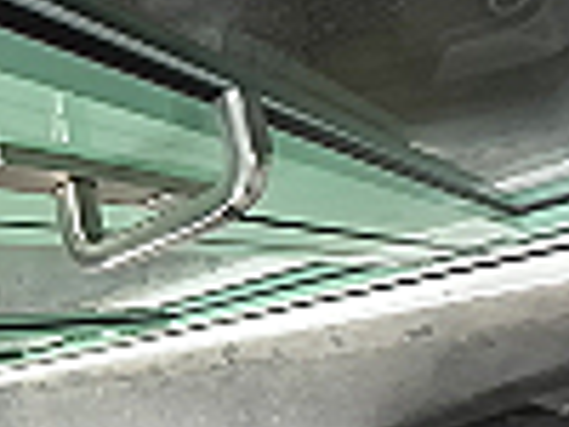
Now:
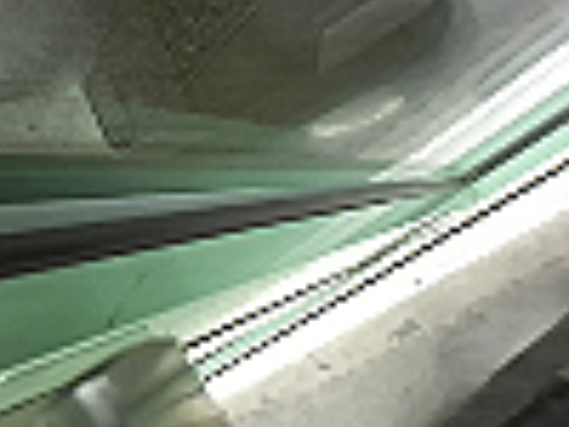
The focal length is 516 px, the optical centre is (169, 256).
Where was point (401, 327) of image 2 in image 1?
[416, 329]
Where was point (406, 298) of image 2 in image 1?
[431, 306]
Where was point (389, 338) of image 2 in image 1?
[402, 335]
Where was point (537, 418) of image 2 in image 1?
[497, 426]
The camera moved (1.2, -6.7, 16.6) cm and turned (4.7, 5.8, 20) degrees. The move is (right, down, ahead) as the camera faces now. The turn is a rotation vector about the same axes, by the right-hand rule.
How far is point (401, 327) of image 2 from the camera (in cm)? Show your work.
In image 1: (416, 329)
Lens distortion: small
Corrected for the turn = (416, 329) rotated by (-4.7, -5.8, -20) degrees = (374, 290)
Disparity in y = 290 - 327 = -37 px
Pixels from centre = 290 - 256 = 34 px
Depth = (focal length * move down - pixels from centre * move ahead) / disparity = (516 * (-6.7) - 34 * 16.6) / (-37) = (-3457.2 - 564.4) / (-37) = -4021.6 / (-37) = 108.7 cm
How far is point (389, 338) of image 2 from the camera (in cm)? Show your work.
In image 1: (402, 335)
Lens distortion: small
Corrected for the turn = (402, 335) rotated by (-4.7, -5.8, -20) degrees = (364, 300)
Disparity in y = 300 - 338 = -38 px
Pixels from centre = 300 - 256 = 44 px
Depth = (focal length * move down - pixels from centre * move ahead) / disparity = (516 * (-6.7) - 44 * 16.6) / (-38) = (-3457.2 - 730.4) / (-38) = -4187.6 / (-38) = 110.2 cm
